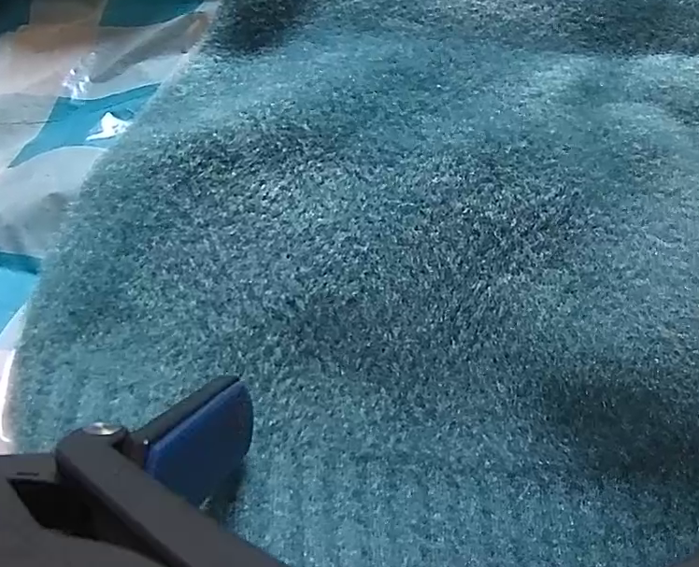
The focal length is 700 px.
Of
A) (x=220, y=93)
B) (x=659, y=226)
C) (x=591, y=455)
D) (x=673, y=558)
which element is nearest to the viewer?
(x=673, y=558)

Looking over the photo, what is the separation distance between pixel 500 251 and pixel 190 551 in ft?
0.515

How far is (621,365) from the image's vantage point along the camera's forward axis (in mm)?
179

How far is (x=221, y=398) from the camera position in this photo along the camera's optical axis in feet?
0.445

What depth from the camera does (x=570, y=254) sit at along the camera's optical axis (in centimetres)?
20.7

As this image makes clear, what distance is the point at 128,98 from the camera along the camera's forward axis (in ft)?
0.966

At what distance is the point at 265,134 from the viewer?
0.228m

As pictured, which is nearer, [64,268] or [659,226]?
[64,268]

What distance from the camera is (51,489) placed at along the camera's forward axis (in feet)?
0.301

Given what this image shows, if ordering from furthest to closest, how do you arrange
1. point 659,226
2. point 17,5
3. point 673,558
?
point 17,5 → point 659,226 → point 673,558

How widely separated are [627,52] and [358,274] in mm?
172

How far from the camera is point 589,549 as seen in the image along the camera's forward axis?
158 mm

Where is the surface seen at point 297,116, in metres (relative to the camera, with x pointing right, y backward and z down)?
(-0.019, -0.235, -0.057)

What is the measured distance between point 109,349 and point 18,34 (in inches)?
10.10

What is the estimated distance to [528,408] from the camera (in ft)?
0.602

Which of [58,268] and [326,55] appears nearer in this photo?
[58,268]

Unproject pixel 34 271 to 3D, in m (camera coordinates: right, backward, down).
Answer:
(-0.101, -0.208, -0.002)

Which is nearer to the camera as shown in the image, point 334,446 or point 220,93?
point 334,446

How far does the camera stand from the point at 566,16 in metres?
0.291

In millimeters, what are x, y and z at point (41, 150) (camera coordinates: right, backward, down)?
(-129, -265, -51)

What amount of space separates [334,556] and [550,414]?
0.226ft

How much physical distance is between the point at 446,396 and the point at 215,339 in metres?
0.064

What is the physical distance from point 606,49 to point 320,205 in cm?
15.8
